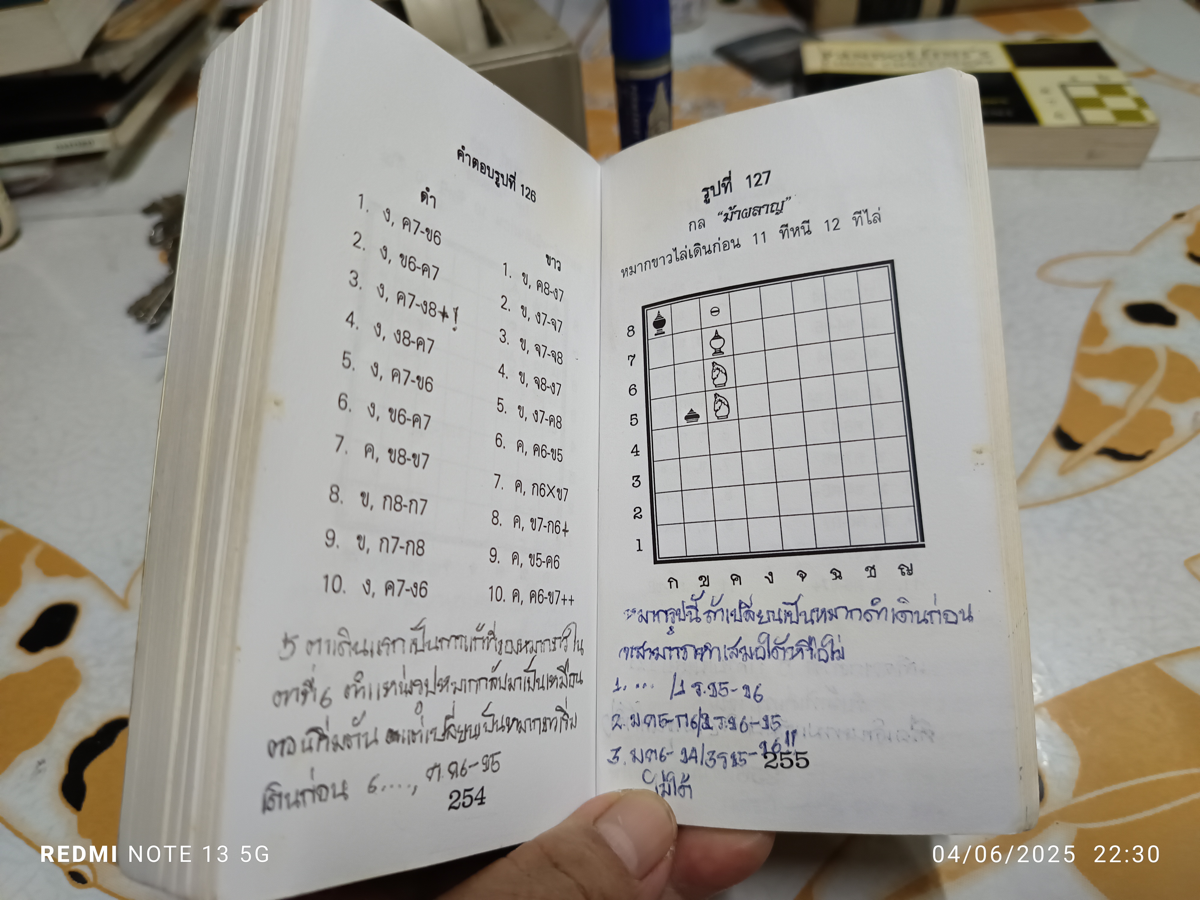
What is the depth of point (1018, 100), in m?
0.454
